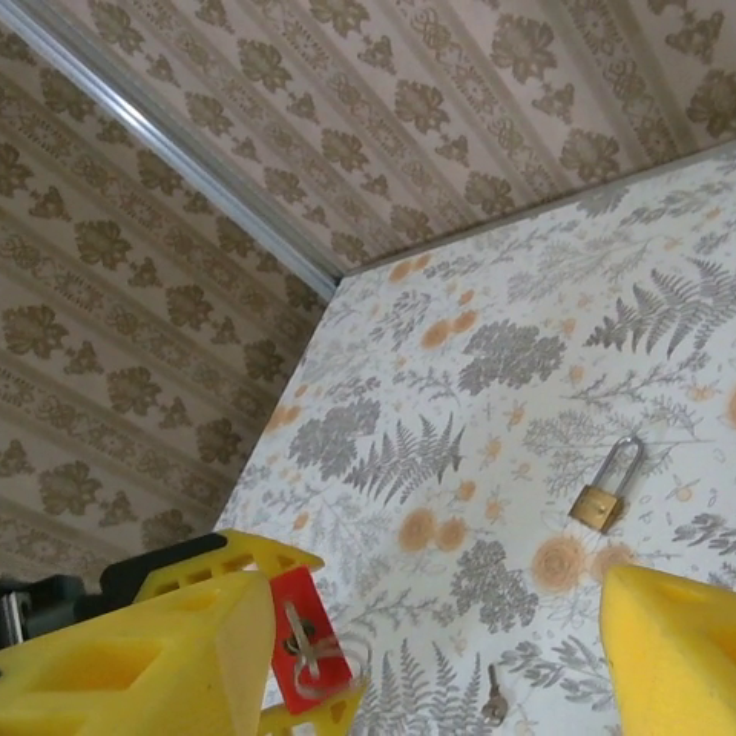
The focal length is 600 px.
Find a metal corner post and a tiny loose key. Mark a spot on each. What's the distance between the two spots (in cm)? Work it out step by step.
Metal corner post: pixel (164, 146), depth ≈ 82.5 cm
Tiny loose key: pixel (494, 698), depth ≈ 39.0 cm
Difference across the image ≈ 66.5 cm
Depth difference = 82.5 − 39.0 = 43.5 cm
Straight-line distance = √(difference across the image² + depth difference²) = √(66.5² + 43.5²) = 79.5 cm
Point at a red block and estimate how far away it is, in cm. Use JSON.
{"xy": [299, 637], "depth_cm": 18.0}
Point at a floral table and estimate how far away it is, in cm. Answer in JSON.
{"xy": [732, 307], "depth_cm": 44.4}
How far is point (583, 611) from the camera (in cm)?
38.6
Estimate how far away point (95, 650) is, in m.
0.071
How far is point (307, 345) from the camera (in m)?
0.890
